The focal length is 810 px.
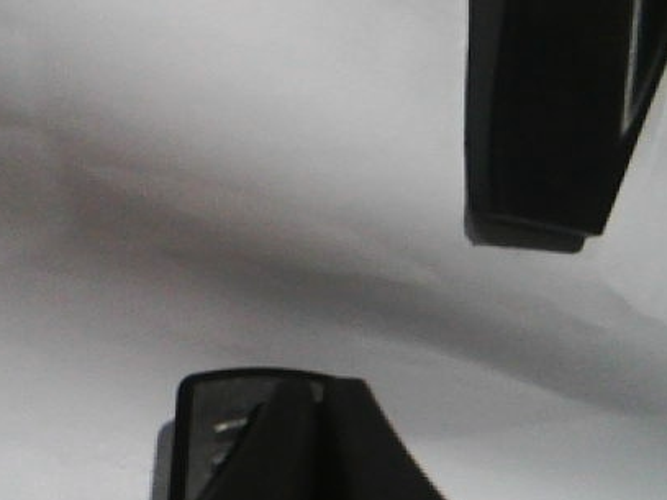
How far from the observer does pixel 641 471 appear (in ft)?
0.750

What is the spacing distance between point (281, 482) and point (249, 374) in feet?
0.288

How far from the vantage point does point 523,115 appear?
0.630ft

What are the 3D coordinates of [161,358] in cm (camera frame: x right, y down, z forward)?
(-4.1, 2.5, 19.0)

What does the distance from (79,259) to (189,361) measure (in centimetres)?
3.6

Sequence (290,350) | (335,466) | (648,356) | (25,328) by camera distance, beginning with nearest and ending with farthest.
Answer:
(335,466) → (25,328) → (290,350) → (648,356)

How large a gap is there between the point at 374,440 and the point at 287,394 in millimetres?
17

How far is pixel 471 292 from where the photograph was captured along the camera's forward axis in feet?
0.741

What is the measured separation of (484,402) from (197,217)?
0.294 feet

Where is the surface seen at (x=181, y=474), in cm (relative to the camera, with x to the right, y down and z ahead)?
(-3.0, 4.5, 16.1)

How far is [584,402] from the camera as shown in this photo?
228 millimetres

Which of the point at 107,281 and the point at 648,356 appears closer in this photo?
the point at 107,281

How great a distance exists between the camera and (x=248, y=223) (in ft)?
0.684

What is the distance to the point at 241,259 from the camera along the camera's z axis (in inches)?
8.08

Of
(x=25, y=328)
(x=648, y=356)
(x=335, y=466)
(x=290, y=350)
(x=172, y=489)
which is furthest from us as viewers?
(x=648, y=356)

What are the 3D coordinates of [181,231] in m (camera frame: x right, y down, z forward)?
(-0.038, -0.005, 0.202)

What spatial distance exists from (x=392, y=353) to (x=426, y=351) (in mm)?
10

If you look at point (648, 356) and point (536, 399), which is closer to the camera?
point (536, 399)

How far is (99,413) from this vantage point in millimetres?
181

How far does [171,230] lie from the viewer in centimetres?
20.1

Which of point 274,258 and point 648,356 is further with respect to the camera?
point 648,356

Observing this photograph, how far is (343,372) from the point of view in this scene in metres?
0.205

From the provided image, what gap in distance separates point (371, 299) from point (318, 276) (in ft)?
0.051
